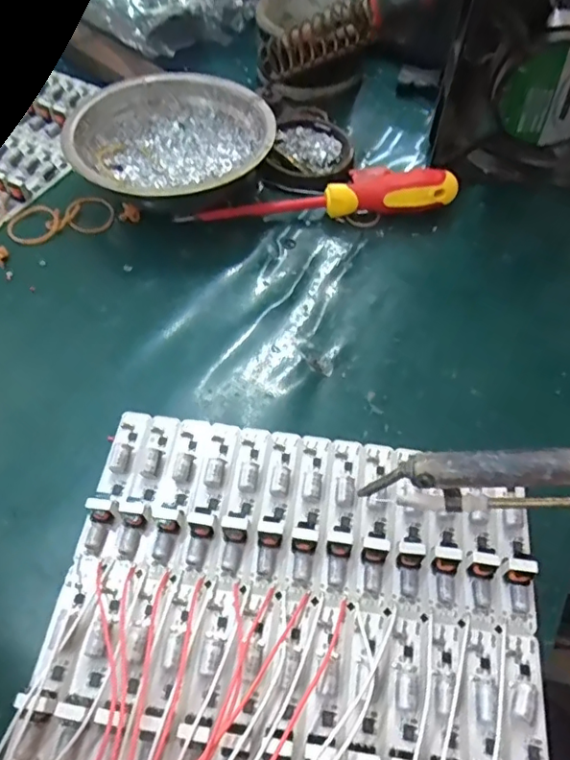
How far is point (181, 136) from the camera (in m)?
0.351
